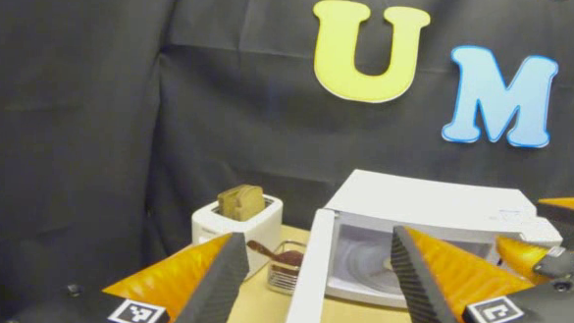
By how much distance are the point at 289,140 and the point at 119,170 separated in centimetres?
55.6

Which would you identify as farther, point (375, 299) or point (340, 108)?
point (340, 108)

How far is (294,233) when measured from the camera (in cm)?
91.5

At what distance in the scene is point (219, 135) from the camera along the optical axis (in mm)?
969

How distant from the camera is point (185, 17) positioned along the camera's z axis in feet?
2.95

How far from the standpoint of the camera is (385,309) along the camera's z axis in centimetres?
60.3

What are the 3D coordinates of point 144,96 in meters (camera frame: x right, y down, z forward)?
(-0.464, -0.212, 0.921)

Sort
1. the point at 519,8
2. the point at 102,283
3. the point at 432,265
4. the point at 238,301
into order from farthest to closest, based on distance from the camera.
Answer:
the point at 102,283
the point at 519,8
the point at 238,301
the point at 432,265

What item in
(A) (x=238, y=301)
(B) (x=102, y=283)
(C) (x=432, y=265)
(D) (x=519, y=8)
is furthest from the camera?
(B) (x=102, y=283)

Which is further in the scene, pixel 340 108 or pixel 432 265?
pixel 340 108

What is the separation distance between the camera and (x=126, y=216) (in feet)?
3.19

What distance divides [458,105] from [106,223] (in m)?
1.18

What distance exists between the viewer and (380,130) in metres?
0.87

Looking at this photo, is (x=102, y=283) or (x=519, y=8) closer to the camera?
(x=519, y=8)

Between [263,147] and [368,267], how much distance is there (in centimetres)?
49.6

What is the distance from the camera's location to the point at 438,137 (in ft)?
2.76

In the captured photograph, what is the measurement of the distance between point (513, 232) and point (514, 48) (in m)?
0.69

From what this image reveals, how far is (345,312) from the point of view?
59.8 centimetres

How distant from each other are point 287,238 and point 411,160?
435 mm

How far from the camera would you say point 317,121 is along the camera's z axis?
2.958 feet

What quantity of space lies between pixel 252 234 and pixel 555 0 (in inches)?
48.00

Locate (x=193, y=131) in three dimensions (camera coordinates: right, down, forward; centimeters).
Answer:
(-30.2, -10.1, 98.1)

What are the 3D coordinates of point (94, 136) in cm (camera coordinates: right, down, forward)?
(-56.2, -4.7, 79.4)
